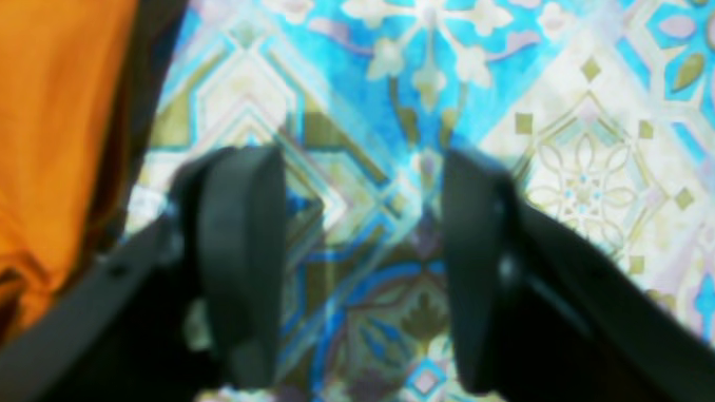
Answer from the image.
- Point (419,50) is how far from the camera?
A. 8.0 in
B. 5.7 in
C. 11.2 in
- A
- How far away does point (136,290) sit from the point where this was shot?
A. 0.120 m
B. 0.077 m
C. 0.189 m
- B
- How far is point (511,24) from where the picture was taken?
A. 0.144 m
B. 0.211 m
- B
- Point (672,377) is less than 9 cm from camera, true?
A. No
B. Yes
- B
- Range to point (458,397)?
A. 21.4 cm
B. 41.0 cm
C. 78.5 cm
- A
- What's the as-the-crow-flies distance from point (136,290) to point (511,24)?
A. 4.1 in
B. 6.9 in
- B
